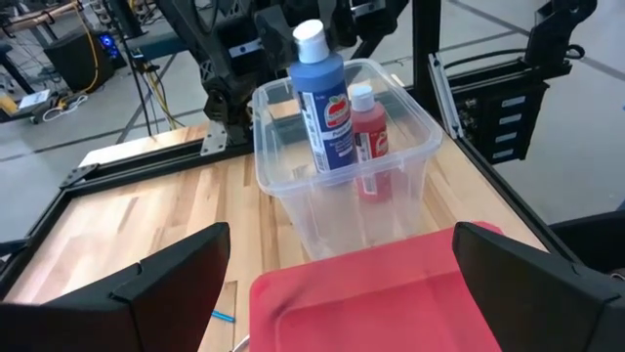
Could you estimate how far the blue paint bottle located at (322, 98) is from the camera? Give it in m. about 0.275 m
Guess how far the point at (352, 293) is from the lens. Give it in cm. about 35.5 cm
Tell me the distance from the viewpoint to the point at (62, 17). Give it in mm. about 4122 mm
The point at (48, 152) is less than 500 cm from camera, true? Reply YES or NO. YES
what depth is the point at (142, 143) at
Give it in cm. about 73.1 cm
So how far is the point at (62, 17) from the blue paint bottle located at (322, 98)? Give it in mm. about 5489 mm
